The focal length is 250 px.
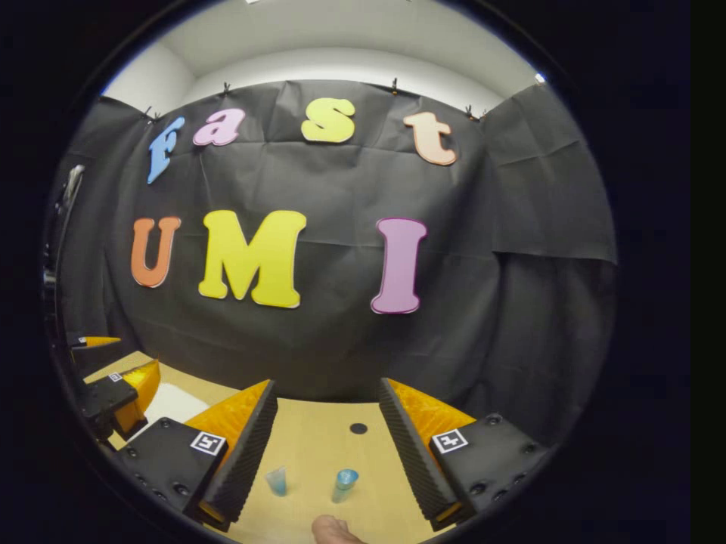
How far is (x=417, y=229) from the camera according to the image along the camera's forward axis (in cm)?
77.1

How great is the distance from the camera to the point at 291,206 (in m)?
0.719

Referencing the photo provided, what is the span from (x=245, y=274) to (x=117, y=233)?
76.2 cm

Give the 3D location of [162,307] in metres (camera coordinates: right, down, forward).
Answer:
(-0.739, 0.132, 0.695)

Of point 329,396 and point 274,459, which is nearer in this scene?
point 274,459

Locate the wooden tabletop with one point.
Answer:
(312, 443)

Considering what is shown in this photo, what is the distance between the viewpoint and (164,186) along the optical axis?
70.5 cm

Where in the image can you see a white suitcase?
(171,403)

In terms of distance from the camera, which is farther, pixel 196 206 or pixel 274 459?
pixel 196 206

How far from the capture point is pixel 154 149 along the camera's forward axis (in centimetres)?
69.5

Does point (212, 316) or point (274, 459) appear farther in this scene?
point (212, 316)

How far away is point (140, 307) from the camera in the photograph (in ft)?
2.273

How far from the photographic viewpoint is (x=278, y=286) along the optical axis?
71.6cm

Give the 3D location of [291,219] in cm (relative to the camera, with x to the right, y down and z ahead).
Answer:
(-21.0, -18.6, 71.8)

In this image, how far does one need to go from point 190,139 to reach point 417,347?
129.0 cm

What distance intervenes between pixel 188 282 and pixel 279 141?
644 mm

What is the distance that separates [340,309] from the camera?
2.416 ft

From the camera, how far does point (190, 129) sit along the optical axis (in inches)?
27.50

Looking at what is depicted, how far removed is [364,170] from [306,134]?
0.844ft
